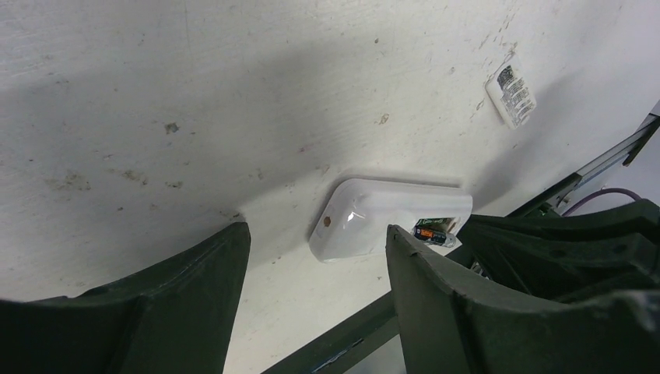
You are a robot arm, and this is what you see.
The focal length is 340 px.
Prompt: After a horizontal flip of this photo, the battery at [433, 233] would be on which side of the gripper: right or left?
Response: Left.

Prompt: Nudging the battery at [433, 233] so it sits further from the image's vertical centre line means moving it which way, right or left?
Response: Right.

